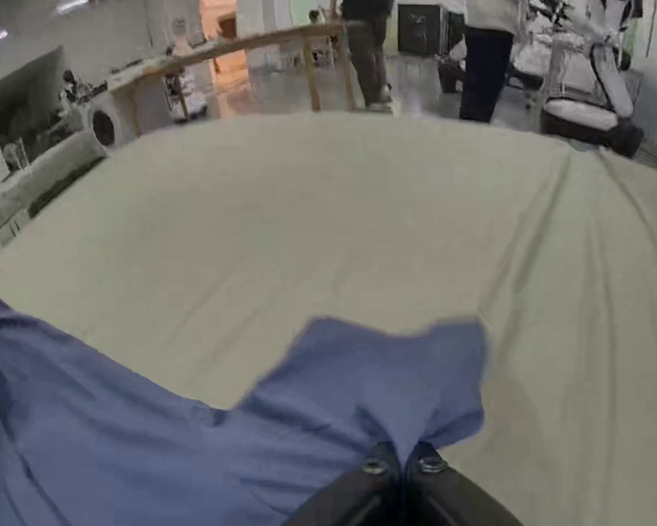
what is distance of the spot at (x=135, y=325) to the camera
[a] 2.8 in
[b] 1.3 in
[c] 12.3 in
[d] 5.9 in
c
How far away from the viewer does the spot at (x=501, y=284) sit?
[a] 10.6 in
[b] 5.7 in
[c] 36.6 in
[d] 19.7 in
a
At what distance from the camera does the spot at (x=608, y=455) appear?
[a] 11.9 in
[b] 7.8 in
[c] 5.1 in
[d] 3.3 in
c
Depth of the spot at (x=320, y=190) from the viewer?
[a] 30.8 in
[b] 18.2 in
b
